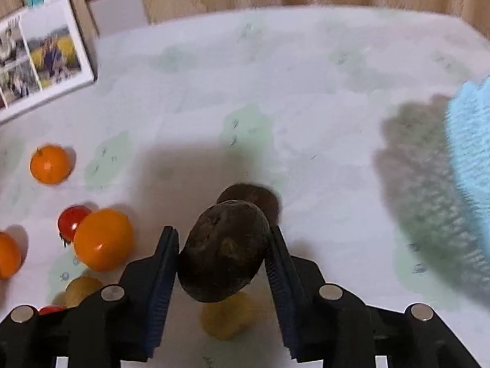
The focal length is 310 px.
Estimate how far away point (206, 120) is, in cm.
27.7
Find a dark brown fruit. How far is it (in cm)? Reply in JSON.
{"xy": [223, 254], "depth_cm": 10.2}
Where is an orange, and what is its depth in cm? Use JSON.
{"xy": [103, 236], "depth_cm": 16.9}
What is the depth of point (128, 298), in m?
0.076
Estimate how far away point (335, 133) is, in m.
0.233
